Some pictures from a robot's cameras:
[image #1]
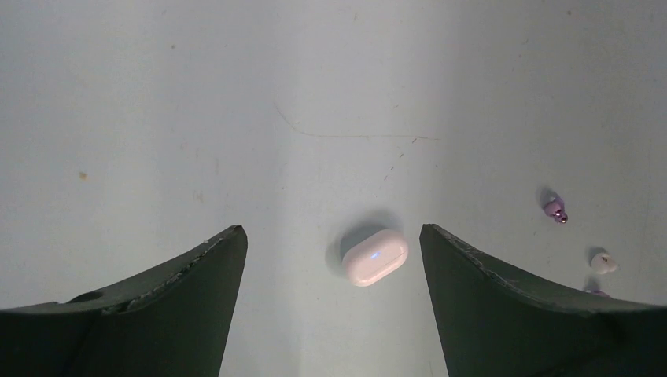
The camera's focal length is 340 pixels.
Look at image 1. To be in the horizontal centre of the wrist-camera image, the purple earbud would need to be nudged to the left.
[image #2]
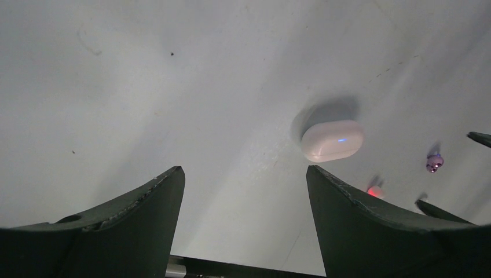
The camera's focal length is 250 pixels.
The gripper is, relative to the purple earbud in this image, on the left.
